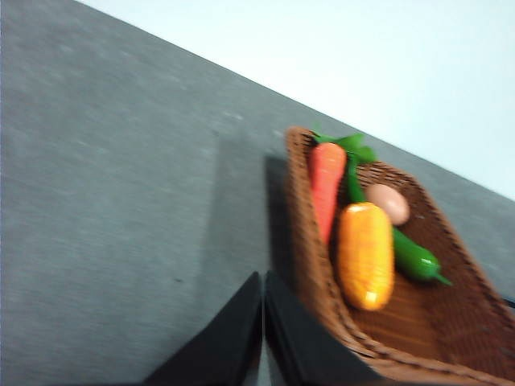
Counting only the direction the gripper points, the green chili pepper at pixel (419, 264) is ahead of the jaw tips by 20.4 centimeters.
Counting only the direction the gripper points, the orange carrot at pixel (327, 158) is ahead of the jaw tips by 27.5 centimeters.
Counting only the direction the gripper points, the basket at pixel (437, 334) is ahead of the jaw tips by 15.9 centimeters.
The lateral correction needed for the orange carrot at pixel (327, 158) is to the right.
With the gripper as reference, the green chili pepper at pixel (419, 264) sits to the right.
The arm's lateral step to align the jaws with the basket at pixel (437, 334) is 15.4 centimeters to the right.
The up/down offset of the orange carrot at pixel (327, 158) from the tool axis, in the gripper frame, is 3.1 centimeters down.
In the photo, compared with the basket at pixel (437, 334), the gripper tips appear higher.
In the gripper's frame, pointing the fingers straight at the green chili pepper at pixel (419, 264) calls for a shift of 15.0 centimeters to the right and 11.8 centimeters down.
